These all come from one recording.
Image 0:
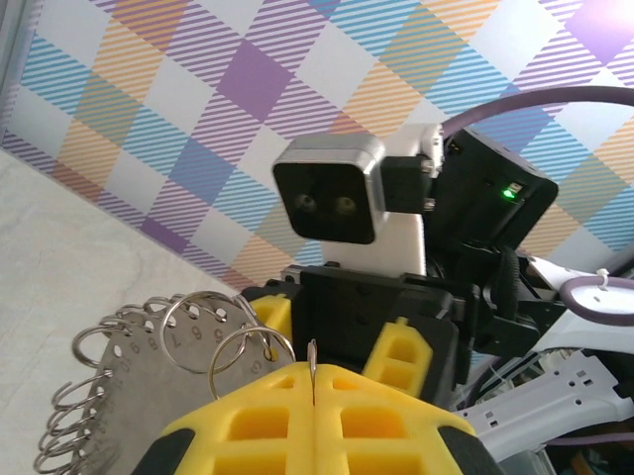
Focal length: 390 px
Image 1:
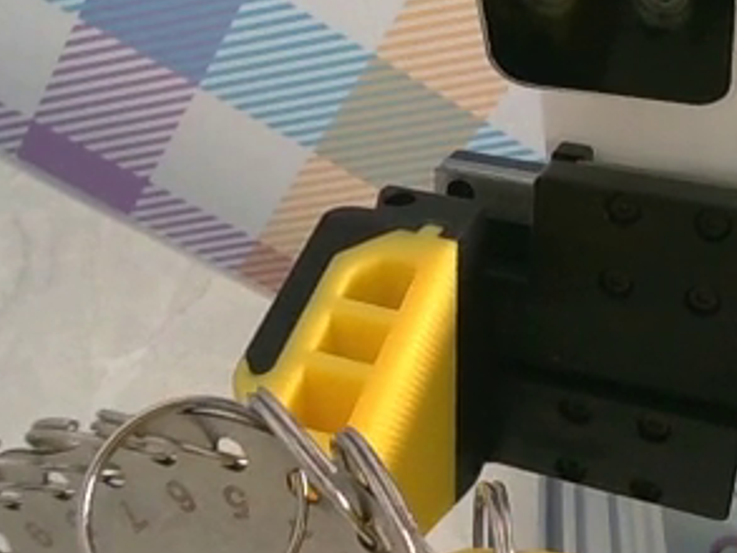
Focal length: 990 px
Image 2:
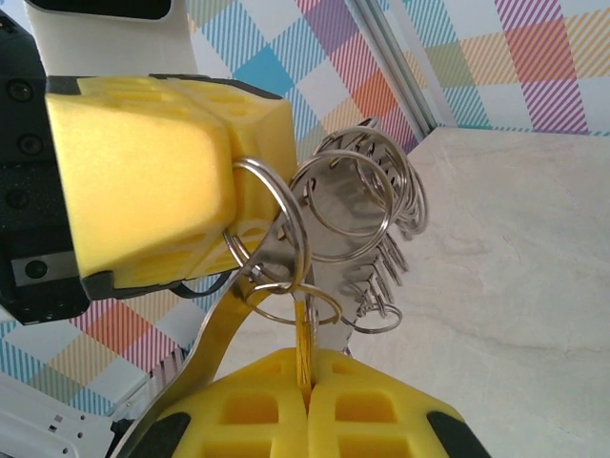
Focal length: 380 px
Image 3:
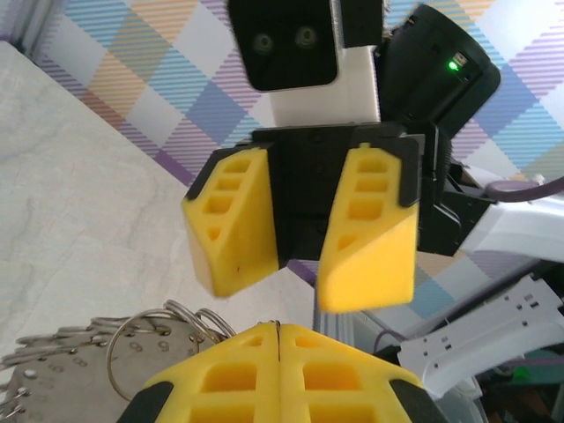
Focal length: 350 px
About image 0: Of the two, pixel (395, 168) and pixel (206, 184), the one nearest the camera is pixel (395, 168).
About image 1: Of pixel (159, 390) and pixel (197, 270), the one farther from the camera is pixel (197, 270).
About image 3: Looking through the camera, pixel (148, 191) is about 56.7 cm away.
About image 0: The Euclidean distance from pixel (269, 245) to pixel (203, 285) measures 14.2 cm.
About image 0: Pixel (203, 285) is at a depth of 63.8 cm.
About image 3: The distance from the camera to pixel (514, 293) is 41.8 cm.
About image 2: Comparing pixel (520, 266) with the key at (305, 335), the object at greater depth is pixel (520, 266).
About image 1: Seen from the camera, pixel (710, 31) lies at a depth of 13.9 cm.
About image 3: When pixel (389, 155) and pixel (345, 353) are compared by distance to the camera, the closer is pixel (345, 353).
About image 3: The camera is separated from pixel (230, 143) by 68.0 cm.
